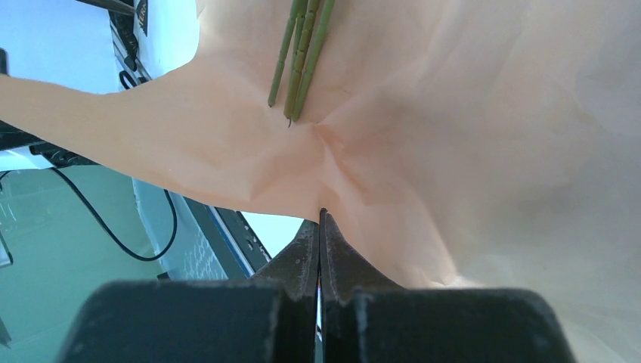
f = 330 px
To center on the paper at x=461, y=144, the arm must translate right.
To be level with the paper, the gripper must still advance 19 mm.
